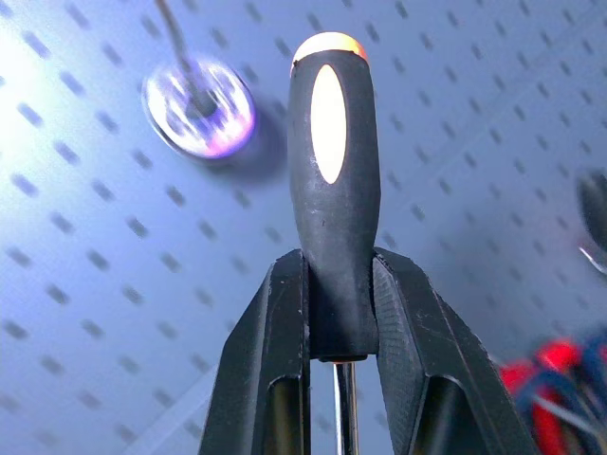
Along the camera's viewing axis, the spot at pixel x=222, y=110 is 223 millimeters out.
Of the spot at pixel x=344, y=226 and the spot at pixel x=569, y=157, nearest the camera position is the spot at pixel x=344, y=226.
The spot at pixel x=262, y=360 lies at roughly 63 millimeters from the camera.
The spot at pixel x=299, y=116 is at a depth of 100 millimeters.
